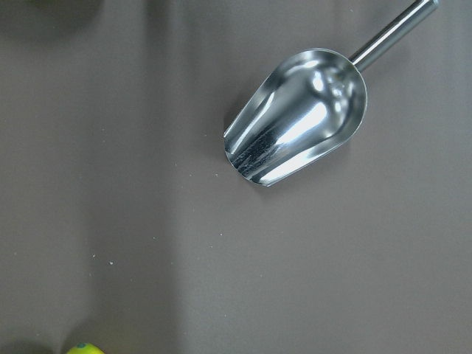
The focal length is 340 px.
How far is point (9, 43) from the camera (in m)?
0.348
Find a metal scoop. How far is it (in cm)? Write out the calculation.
Location: (299, 119)
Endpoints: (312, 48), (361, 122)
Span in pixels = √((361 - 312)² + (122 - 48)²) = 89 px
True span ≈ 8.3 cm
Distance from the camera = focal length × true span / span in pixels = 340 × 8.3 / 89 = 31.7 cm
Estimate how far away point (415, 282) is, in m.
0.373
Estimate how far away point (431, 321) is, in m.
0.374
